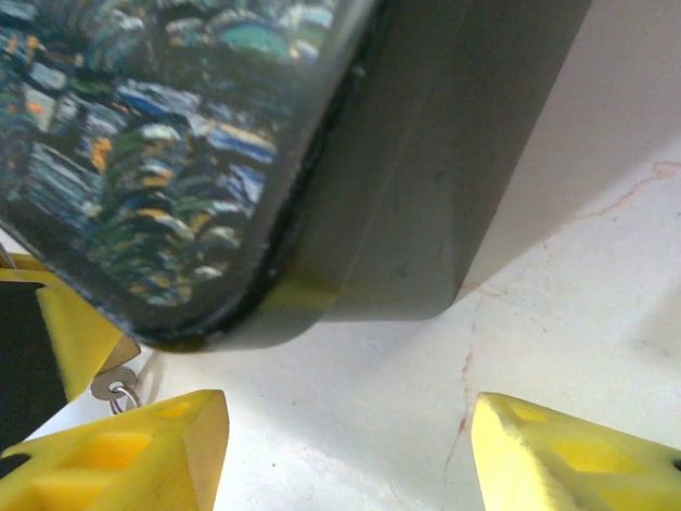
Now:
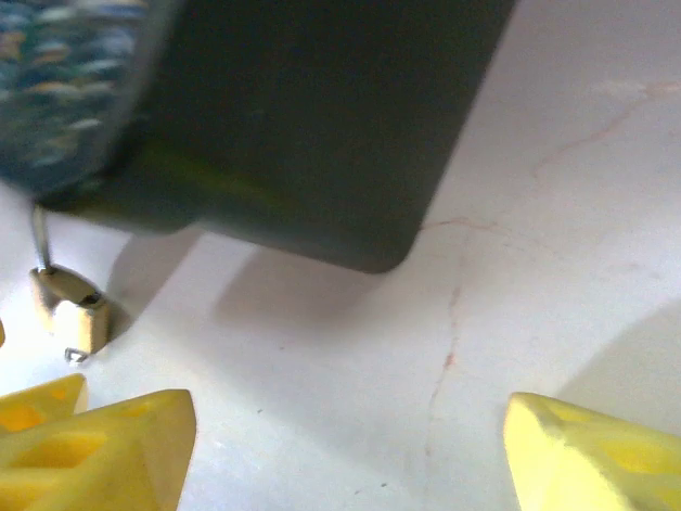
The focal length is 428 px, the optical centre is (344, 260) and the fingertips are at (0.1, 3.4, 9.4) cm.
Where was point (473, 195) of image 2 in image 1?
[486, 262]
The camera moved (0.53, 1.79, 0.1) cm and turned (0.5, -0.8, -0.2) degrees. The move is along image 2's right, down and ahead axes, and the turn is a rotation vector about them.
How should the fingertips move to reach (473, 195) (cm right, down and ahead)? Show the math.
Same point in image 1: (486, 262)
Lens distortion: small
Corrected for the turn = (486, 262) rotated by (-0.5, 0.8, 0.2) degrees = (493, 266)
Shift in y = 266 - 195 = 71 px
Pixels from centre = 266 - 260 = 6 px
Depth = (focal length * move down - pixels from centre * move ahead) / shift = (428 * 1.79 - 6 * 0.1) / 71 = (766.12 - 0.6) / 71 = 765.52 / 71 = 10.8 cm
Right of the camera = (x - centre x) * depth / focal length = (473 - 344) * 10.8 / 428 = 3.3 cm
Down from the camera = (y - centre y) * depth / focal length = (195 - 260) * 10.8 / 428 = -1.6 cm
From the fingertips = (right, down, depth) - fingertips = (3.3, -1.6, 10.8) - (0.1, 3.4, 9.4) = (3.2, -5.0, 1.4) cm
Between the fingers? no
